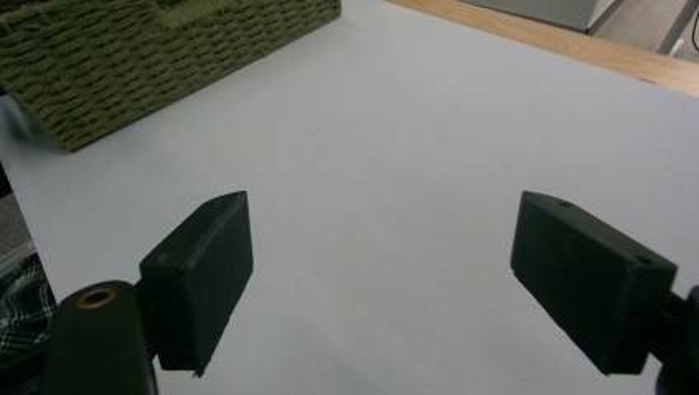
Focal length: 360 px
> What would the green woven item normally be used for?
storing or carrying things
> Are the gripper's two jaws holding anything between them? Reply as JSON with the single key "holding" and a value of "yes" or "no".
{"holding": "no"}
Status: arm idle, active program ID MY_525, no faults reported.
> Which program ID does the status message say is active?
MY_525
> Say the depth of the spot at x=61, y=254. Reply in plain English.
Looking through the camera, the spot at x=61, y=254 is about 280 mm away.
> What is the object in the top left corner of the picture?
a woven basket
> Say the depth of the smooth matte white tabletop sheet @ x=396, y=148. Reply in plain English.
The estimated depth of the smooth matte white tabletop sheet @ x=396, y=148 from the camera is 323 mm.
